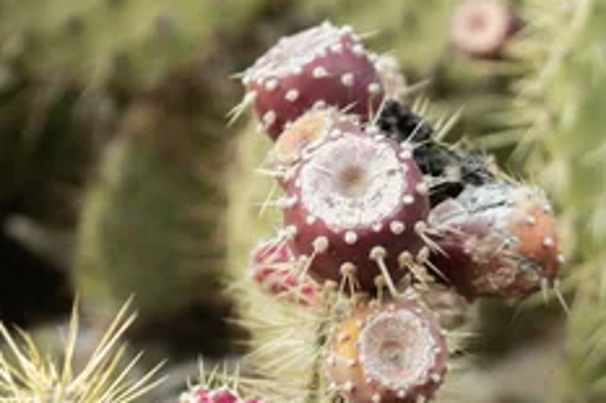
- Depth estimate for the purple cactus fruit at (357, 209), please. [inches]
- roughly 30.5in
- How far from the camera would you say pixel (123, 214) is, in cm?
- roughly 116.8cm
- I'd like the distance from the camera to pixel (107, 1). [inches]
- roughly 45.9in
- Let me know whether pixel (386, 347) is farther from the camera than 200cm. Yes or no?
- no
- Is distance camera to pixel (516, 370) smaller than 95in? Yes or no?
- yes
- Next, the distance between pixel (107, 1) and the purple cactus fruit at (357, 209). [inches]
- roughly 16.0in
